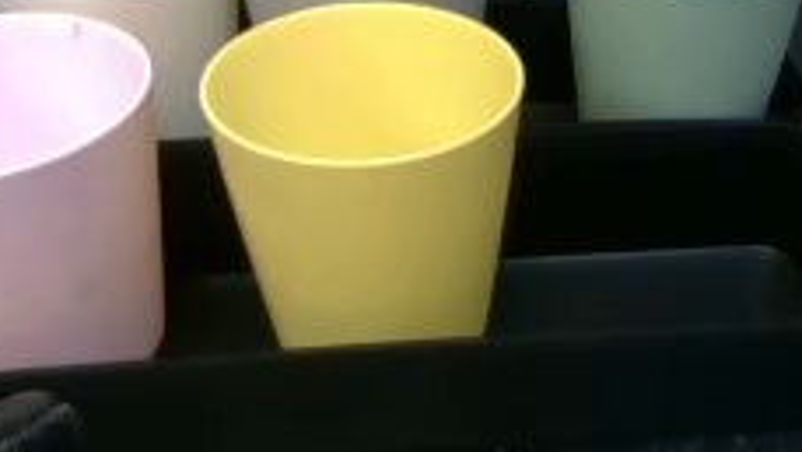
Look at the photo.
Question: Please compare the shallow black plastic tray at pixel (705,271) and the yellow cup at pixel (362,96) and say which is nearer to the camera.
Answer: yellow cup

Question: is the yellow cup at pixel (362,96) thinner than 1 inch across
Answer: No.

